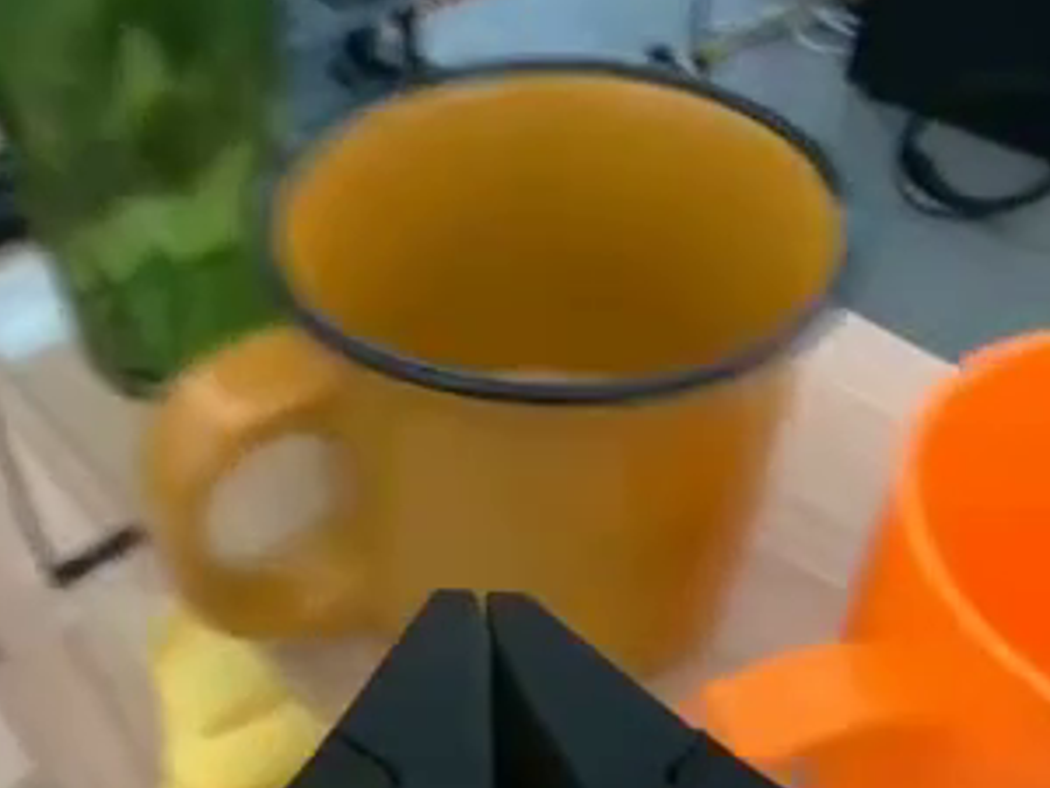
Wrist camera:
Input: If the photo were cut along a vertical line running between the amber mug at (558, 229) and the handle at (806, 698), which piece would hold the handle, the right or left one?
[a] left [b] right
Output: [b] right
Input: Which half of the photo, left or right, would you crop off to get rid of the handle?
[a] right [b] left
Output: [a] right
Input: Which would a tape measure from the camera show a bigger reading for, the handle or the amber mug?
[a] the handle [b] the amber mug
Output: [b] the amber mug
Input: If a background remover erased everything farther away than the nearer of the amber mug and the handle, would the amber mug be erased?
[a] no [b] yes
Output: [b] yes
